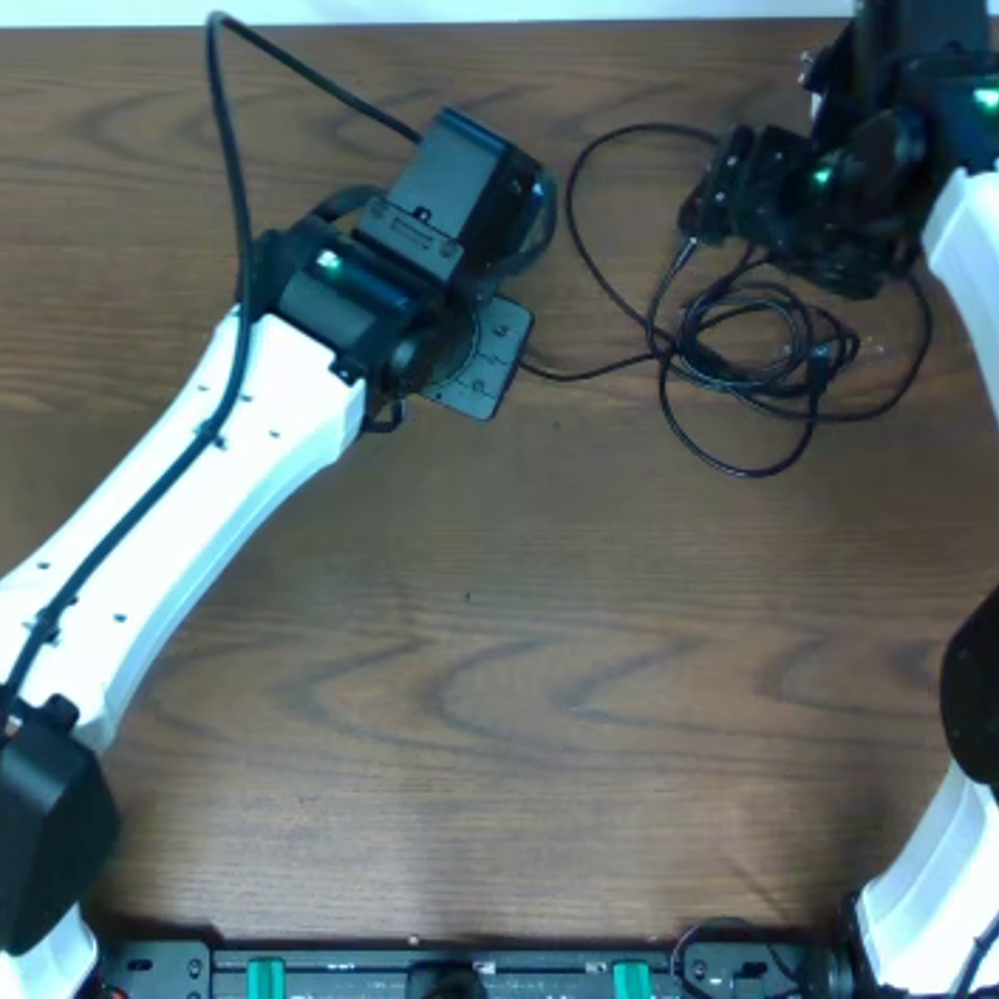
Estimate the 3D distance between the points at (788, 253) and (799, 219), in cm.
2.4
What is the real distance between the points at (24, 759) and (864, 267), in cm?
56.2
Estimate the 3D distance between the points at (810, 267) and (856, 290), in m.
0.04
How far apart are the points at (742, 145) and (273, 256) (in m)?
0.36
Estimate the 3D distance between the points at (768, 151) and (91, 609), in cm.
49.2
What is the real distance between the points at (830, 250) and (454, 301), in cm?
23.5
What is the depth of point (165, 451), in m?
0.48
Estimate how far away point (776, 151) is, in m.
0.73
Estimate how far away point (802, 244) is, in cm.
72.9
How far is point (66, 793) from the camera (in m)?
0.42
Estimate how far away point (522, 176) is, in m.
0.58
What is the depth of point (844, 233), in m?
0.69
